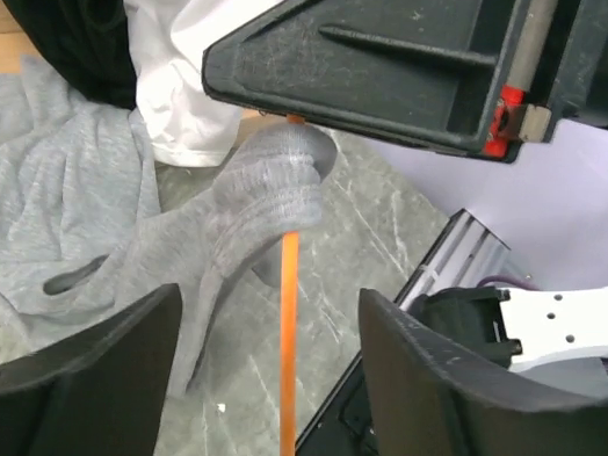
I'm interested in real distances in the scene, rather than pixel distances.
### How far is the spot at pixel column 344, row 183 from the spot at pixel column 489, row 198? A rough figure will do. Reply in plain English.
Taking depth into account, the spot at pixel column 344, row 183 and the spot at pixel column 489, row 198 are 22 cm apart.

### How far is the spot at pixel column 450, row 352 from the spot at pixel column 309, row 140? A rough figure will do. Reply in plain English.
Taking depth into account, the spot at pixel column 450, row 352 and the spot at pixel column 309, row 140 are 8 cm apart.

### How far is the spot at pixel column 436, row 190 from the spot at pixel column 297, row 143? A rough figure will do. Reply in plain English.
Taking depth into account, the spot at pixel column 436, row 190 and the spot at pixel column 297, row 143 are 59 cm apart.

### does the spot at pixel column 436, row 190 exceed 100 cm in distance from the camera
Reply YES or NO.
NO

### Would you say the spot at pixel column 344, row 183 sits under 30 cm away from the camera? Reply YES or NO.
NO

